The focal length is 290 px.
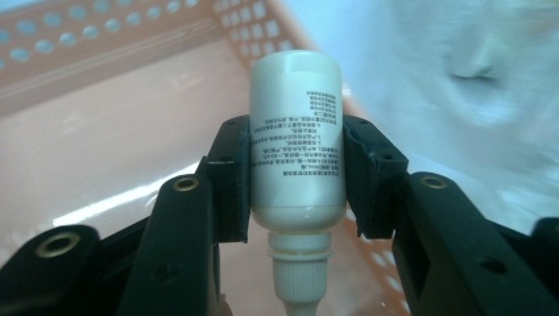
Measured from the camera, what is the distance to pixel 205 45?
8.98 inches

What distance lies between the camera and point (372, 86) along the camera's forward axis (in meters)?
0.227

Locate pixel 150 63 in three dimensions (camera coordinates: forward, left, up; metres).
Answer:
(0.217, 0.097, 0.072)

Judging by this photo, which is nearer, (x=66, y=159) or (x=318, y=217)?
(x=318, y=217)

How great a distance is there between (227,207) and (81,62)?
20.0 cm

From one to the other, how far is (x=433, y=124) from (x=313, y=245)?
0.177m

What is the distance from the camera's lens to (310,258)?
0.091 m

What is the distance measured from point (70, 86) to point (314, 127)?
0.200m

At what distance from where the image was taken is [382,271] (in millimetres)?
165

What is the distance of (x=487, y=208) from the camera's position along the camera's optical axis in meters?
0.201

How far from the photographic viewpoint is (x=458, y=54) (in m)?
0.243

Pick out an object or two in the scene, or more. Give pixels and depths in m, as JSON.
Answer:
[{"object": "basket floor", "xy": [99, 152], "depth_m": 0.190}, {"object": "bottle", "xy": [297, 99], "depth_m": 0.094}]

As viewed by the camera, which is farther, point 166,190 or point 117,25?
point 117,25

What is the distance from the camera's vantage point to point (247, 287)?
17.0 cm

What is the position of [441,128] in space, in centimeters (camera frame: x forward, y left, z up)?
(22.0, -12.6, 2.3)

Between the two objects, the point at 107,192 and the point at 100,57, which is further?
the point at 100,57

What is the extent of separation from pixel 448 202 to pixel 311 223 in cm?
3.9

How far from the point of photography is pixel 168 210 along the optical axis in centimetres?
6.7
